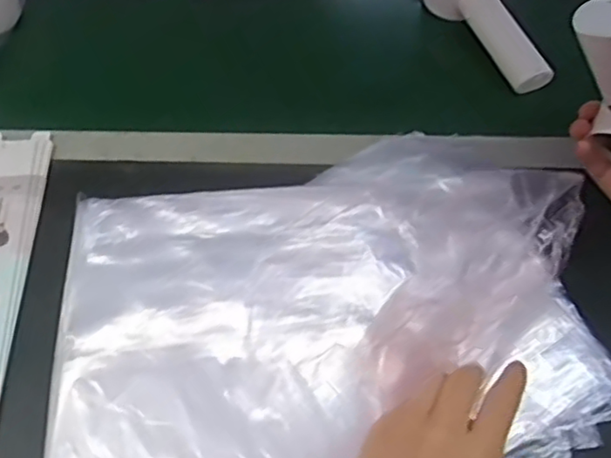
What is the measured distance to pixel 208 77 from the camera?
75.2 cm

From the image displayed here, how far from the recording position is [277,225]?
1.525ft

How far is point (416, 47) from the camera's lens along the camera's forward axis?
2.063 ft

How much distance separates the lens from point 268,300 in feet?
1.401

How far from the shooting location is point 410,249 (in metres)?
0.452

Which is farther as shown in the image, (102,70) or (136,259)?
(102,70)

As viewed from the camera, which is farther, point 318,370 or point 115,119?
point 115,119

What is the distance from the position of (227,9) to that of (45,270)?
15.12 inches

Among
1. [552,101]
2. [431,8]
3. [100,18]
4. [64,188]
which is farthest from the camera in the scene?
[100,18]

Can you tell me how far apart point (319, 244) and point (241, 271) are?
58 mm

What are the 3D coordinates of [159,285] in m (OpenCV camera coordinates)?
(-0.101, 0.039, 0.438)

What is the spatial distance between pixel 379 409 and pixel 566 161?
0.246 meters

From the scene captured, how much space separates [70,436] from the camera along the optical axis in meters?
0.390

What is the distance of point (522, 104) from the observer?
559 millimetres

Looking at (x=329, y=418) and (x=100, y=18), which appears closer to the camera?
(x=329, y=418)

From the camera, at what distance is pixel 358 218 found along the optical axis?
1.526 feet

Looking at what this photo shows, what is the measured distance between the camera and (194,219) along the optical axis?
0.477 meters

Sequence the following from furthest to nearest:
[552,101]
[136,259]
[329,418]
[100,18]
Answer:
[100,18] > [552,101] > [136,259] > [329,418]

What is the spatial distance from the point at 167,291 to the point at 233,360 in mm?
69

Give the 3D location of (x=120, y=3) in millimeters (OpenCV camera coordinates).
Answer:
(-207, -252, 695)

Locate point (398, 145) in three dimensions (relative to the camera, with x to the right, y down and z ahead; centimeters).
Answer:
(7.3, -6.7, 52.3)

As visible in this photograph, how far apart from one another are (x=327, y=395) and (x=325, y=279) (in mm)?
75

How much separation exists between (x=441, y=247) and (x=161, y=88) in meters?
0.442
